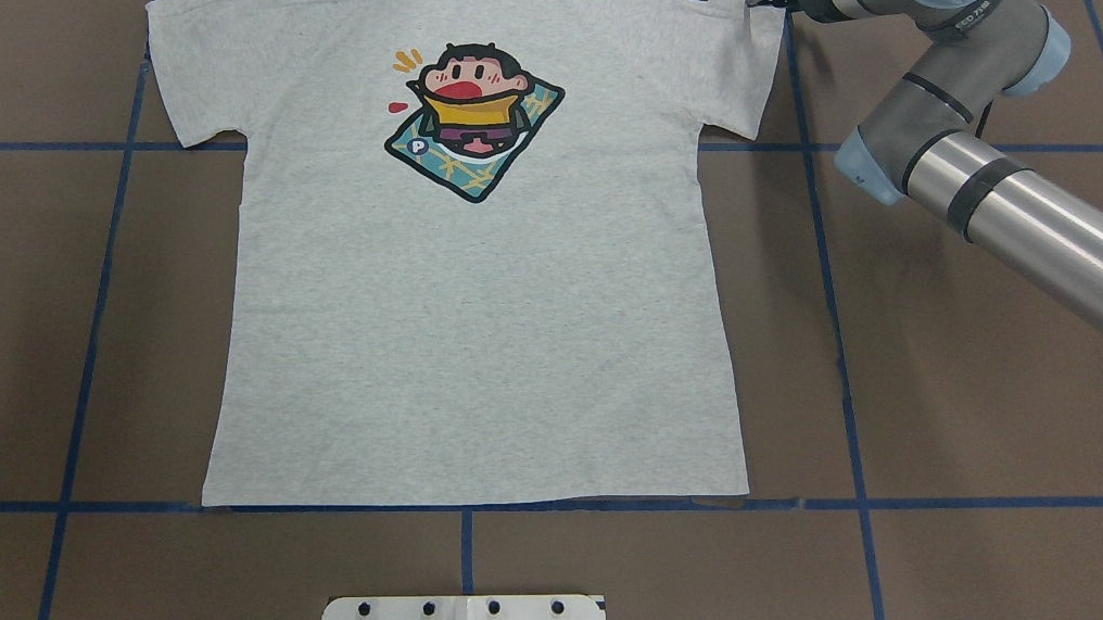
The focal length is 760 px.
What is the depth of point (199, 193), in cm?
86.9
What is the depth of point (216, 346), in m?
0.810
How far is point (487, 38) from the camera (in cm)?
94.4
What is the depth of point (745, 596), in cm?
73.0
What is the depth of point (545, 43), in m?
0.946
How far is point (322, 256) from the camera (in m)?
0.846
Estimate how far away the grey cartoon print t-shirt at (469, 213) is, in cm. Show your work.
Opposite edges: (235, 219), (703, 207)
True size ≈ 52.9 cm
Apparent size = √((703 − 235)² + (219 − 207)²) = 468 px
Distance = focal length × true size / apparent size = 760 × 52.9 / 468 = 85.9 cm
